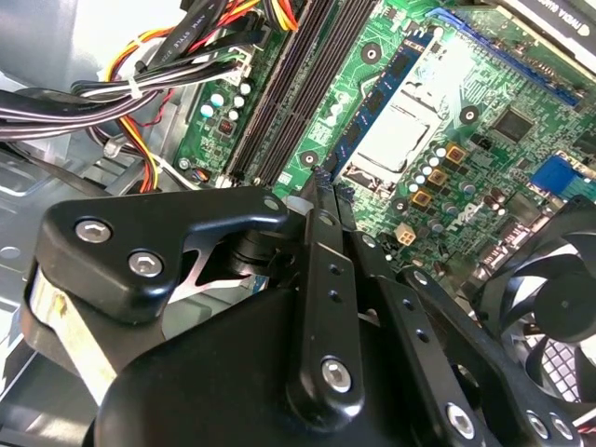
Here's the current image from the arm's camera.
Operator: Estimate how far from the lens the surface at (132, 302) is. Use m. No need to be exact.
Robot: 0.07 metres
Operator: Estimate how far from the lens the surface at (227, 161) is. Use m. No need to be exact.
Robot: 0.24 metres
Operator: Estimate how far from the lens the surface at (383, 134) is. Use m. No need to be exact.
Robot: 0.23 metres
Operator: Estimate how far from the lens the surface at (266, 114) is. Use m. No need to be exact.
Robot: 0.23 metres
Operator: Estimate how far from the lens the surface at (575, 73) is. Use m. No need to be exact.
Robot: 0.16 metres
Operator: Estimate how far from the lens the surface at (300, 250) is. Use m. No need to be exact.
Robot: 0.11 metres
